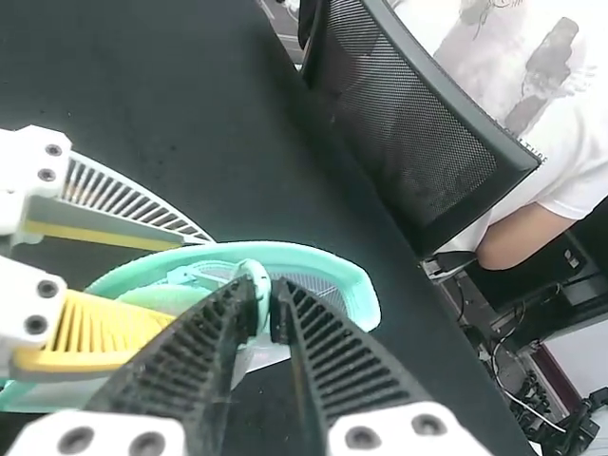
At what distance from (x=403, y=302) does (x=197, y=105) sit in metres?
0.341

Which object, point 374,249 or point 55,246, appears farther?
point 374,249

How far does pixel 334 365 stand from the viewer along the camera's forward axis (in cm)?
9.3

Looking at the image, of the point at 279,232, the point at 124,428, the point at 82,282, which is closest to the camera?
the point at 124,428

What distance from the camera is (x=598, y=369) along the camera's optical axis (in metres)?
1.520

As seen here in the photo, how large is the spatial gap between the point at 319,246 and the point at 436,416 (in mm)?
414

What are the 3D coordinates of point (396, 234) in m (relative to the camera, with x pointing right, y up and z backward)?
(0.128, -0.016, -0.563)

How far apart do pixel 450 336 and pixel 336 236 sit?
0.583ft

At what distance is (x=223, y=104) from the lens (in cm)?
55.0

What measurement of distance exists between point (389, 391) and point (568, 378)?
1926 mm

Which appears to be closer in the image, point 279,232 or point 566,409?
point 279,232

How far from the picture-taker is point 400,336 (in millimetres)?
474

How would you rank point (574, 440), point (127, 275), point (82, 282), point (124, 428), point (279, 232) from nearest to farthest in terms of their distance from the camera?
point (124, 428) → point (127, 275) → point (82, 282) → point (279, 232) → point (574, 440)

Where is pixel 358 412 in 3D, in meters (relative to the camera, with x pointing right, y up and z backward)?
(0.011, -0.035, -0.080)

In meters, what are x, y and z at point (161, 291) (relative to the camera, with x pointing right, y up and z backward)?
(-0.047, -0.024, -0.150)

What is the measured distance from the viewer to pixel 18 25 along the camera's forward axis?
0.468 m

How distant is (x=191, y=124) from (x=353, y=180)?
223 mm

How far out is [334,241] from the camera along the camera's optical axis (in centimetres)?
50.7

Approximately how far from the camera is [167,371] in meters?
0.089

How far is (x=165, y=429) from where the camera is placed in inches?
2.80

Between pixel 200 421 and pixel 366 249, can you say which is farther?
pixel 366 249

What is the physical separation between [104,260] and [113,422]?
1.083ft

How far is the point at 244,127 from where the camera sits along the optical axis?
544 millimetres
